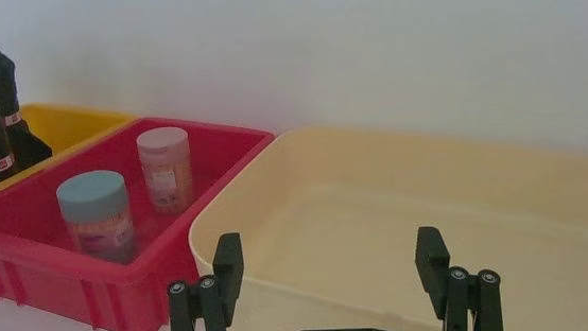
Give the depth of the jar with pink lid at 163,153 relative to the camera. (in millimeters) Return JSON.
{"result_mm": 400}
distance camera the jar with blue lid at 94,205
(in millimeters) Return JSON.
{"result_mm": 311}
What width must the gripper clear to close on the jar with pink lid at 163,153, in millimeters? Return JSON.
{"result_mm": 43}
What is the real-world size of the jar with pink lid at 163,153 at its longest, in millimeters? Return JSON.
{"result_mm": 88}
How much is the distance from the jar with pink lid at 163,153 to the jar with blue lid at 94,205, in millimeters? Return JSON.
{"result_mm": 99}
